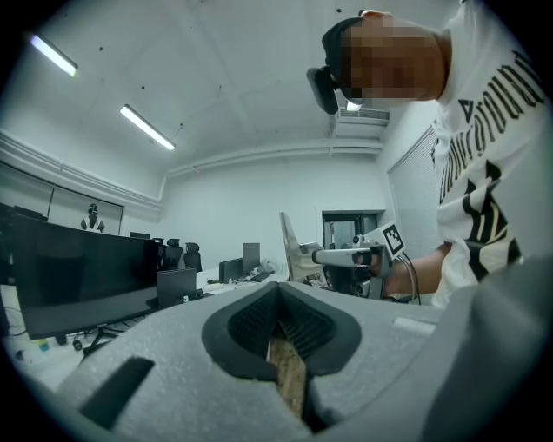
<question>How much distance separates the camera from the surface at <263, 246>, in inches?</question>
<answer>92.7 in.</answer>
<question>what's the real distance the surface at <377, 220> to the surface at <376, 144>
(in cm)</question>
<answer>142.9 cm.</answer>
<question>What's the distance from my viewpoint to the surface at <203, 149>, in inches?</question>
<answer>109.8 in.</answer>
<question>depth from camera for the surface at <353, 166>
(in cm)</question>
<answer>223.5 cm.</answer>
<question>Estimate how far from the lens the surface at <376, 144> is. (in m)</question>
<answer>1.758 m.</answer>
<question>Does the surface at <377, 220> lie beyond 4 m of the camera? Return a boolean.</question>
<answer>False</answer>
